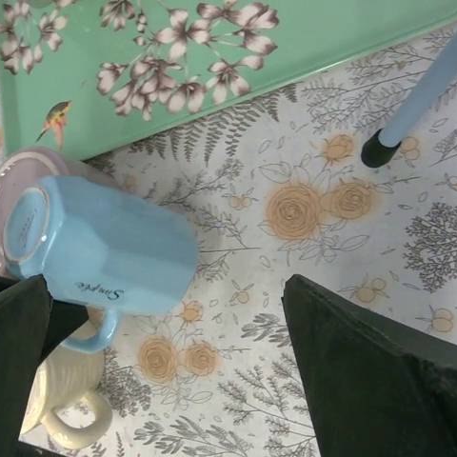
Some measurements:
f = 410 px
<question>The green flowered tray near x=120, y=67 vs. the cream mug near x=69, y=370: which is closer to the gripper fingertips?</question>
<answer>cream mug</answer>
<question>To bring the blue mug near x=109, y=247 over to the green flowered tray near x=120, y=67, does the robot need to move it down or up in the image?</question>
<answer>up</answer>
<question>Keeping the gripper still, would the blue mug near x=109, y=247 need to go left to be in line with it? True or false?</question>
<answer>false</answer>
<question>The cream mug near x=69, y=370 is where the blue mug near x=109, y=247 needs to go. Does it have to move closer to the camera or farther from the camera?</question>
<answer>farther</answer>
